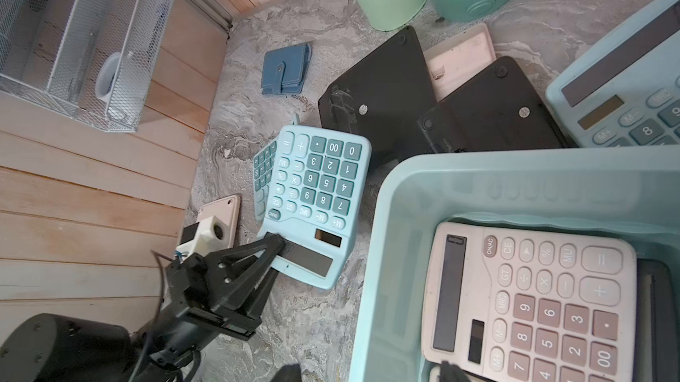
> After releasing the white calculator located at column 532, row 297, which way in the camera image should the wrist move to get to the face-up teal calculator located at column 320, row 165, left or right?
left
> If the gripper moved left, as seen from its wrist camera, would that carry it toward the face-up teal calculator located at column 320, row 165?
yes
